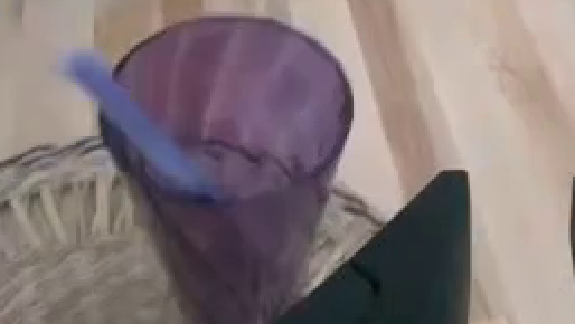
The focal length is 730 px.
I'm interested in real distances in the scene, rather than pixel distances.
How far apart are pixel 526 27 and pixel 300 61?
28.1cm

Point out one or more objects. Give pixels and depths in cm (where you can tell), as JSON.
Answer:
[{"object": "blue straw", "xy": [133, 126], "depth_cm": 26.1}, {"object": "violet cup", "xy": [233, 173]}]

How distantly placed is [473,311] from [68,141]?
0.252 m

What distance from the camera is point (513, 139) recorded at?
456 millimetres

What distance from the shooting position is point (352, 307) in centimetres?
6.7

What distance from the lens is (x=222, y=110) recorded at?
1.064 feet

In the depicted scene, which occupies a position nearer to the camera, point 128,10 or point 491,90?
point 491,90

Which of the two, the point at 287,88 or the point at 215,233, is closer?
the point at 215,233

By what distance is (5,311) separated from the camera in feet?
1.313

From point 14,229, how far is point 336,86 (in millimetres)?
221

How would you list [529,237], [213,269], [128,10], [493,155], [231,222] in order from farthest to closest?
[128,10] → [493,155] → [529,237] → [213,269] → [231,222]

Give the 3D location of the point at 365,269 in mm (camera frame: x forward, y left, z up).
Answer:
(75, -8, -11)

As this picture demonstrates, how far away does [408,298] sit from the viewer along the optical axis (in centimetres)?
6.8

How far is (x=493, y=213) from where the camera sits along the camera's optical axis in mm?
426

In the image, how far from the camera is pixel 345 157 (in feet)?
1.480

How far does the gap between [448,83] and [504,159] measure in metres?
0.069

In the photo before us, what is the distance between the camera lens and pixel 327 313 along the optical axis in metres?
0.066

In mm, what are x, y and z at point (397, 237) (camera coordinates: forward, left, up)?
(82, -12, -9)
